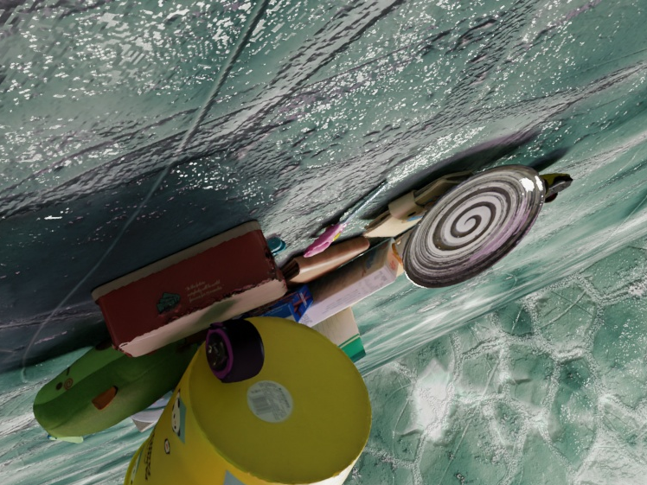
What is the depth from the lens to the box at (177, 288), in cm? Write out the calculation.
Edge pixels: (107, 330), (273, 257)
Actual size across the line of sight ≈ 17.0 cm
Size in pixels = √((273 − 107)² + (330 − 257)²) = 181 px
Focal length ≈ 790 px
Depth = focal length × actual size / size in pixels = 790 × 17.0 / 181 = 74.2 cm
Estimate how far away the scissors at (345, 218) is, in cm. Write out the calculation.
Edge pixels: (385, 179), (309, 257)
Actual size across the line of sight ≈ 11.2 cm
Size in pixels = √((385 − 309)² + (257 − 179)²) = 109 px
Depth = focal length × actual size / size in pixels = 790 × 11.2 / 109 = 81.2 cm
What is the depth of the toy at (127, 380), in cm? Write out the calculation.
Edge pixels: (38, 424), (204, 331)
Actual size across the line of sight ≈ 20.8 cm
Size in pixels = √((204 − 38)² + (424 − 331)²) = 190 px
Depth = focal length × actual size / size in pixels = 790 × 20.8 / 190 = 86.5 cm
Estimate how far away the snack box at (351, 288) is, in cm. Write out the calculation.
Edge pixels: (298, 319), (402, 262)
Actual size across the line of sight ≈ 15.3 cm
Size in pixels = √((402 − 298)² + (319 − 262)²) = 119 px
Depth = focal length × actual size / size in pixels = 790 × 15.3 / 119 = 101.6 cm
